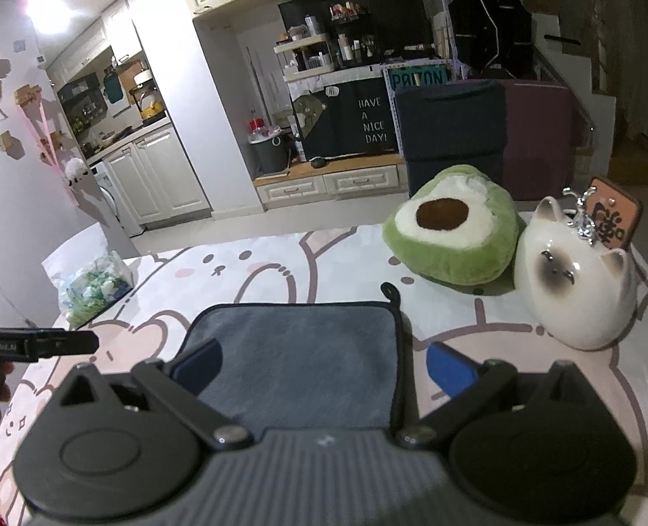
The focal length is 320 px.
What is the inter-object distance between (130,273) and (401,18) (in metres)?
2.112

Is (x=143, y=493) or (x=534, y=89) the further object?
(x=534, y=89)

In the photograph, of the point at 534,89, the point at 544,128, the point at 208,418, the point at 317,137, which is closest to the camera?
the point at 208,418

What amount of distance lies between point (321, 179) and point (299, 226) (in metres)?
0.352

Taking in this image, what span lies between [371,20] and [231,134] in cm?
116.8

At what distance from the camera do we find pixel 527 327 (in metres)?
0.300

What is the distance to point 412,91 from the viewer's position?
2.845ft

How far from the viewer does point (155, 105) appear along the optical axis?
1887mm

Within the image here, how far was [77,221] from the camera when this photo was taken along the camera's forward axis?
0.909 meters

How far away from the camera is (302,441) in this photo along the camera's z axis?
54mm

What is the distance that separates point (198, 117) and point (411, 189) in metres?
1.550

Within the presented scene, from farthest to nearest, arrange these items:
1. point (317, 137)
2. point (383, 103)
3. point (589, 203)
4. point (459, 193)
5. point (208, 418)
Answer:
point (317, 137) > point (383, 103) > point (459, 193) > point (589, 203) > point (208, 418)

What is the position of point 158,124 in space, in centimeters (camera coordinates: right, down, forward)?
(-120.3, -101.5, 192.1)

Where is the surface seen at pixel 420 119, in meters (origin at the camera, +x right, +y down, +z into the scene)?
(0.310, -0.462, 0.913)

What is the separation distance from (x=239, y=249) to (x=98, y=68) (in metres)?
2.982

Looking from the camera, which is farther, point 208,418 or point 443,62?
point 443,62

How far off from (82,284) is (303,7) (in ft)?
6.887

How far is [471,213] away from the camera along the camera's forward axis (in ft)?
1.105

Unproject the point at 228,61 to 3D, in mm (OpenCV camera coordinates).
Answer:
(-658, -1388, 1792)

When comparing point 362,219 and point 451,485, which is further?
point 362,219

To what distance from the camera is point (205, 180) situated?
218.8cm

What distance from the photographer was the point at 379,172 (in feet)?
6.375

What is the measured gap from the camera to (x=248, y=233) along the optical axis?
2.108m
